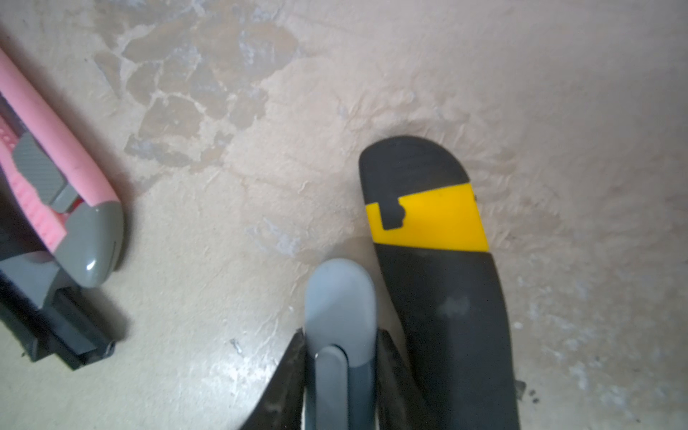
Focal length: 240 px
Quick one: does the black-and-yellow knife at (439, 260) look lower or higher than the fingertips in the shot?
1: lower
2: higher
2: higher

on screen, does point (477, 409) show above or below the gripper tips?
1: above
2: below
2: below

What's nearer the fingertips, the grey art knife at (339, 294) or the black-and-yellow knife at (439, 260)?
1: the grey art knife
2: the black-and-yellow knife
1: the grey art knife

